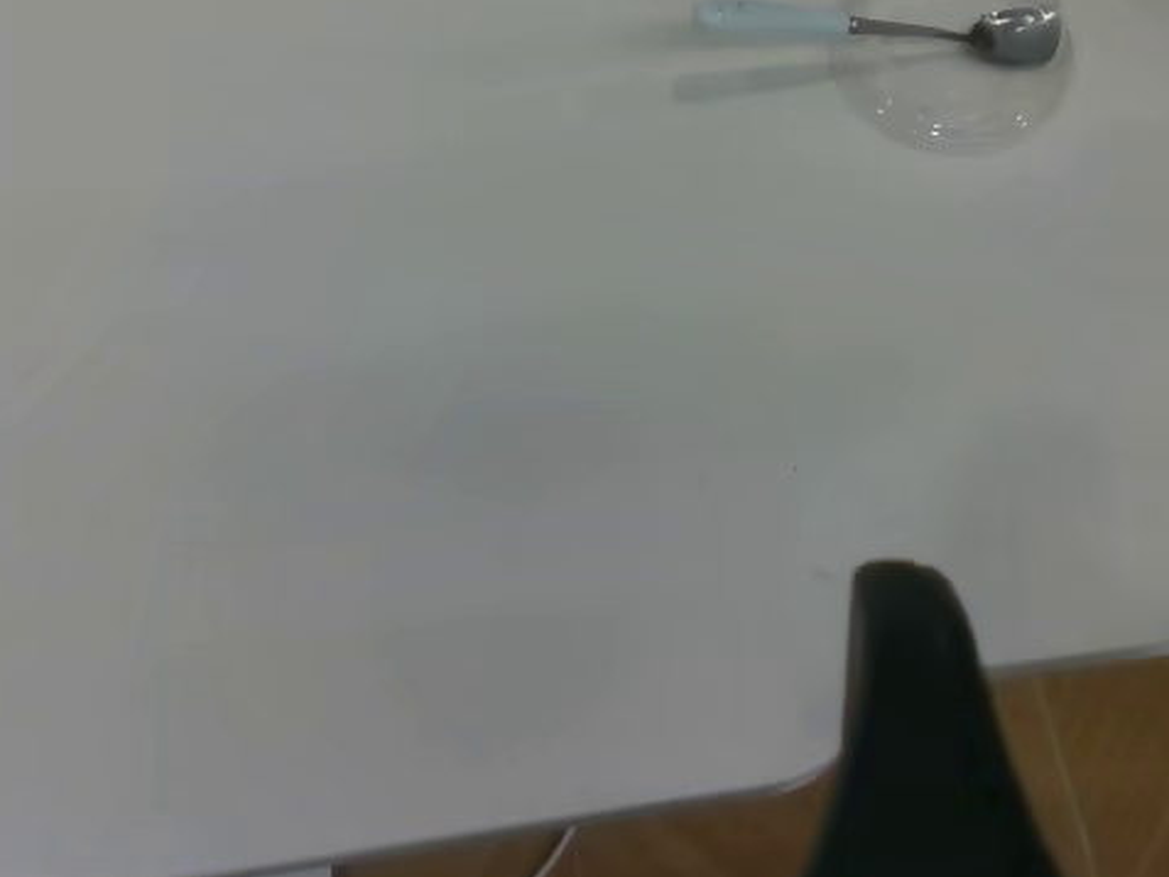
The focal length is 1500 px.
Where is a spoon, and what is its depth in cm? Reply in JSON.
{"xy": [1018, 35], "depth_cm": 55.2}
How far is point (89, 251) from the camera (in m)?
0.51
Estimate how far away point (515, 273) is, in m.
0.51
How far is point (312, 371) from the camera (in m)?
0.49
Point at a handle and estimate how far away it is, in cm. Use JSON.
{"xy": [751, 18], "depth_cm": 55.2}
